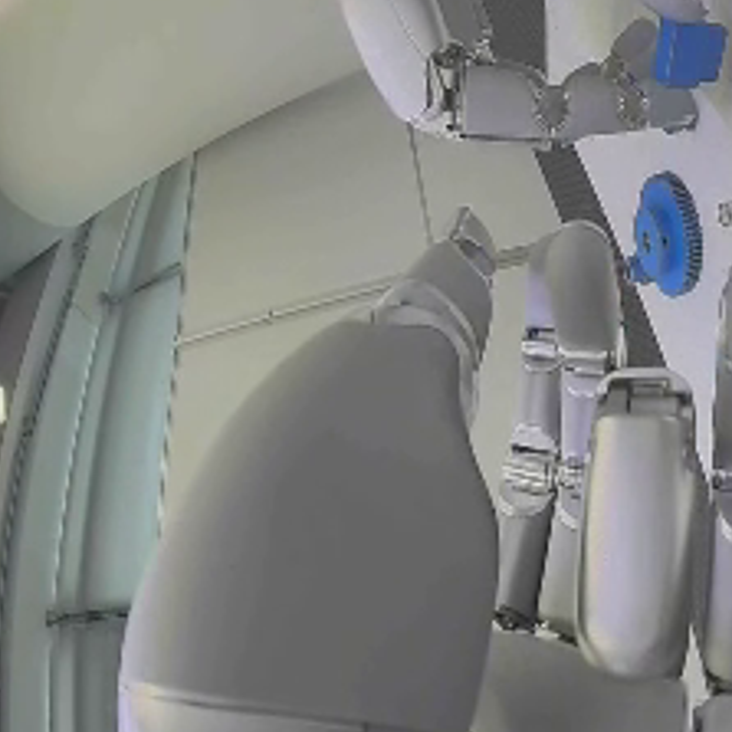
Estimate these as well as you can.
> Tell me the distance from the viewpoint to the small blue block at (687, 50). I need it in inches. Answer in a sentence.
Seen from the camera, the small blue block at (687, 50) lies at a depth of 4.7 inches.
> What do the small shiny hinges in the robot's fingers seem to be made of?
Silvery metal
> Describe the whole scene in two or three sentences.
Grey, jointed robotic hand parts fill much of the view, with another robotic hand at the top near a blue block. A blue gear sits on a white surface at the right. Pale floor panels and a framed, glass-like structure are visible at the left.
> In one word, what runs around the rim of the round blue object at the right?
Teeth
